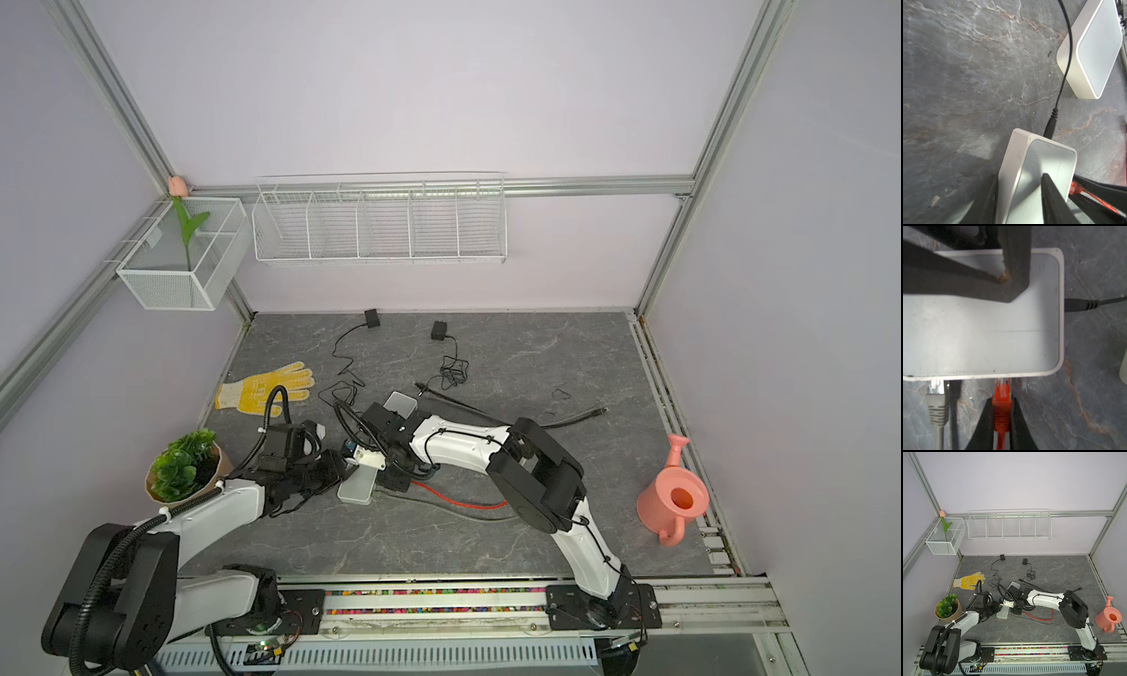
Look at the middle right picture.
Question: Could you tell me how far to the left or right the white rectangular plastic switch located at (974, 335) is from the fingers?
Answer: left by 14 mm

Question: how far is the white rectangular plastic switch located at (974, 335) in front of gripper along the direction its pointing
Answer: 7 mm

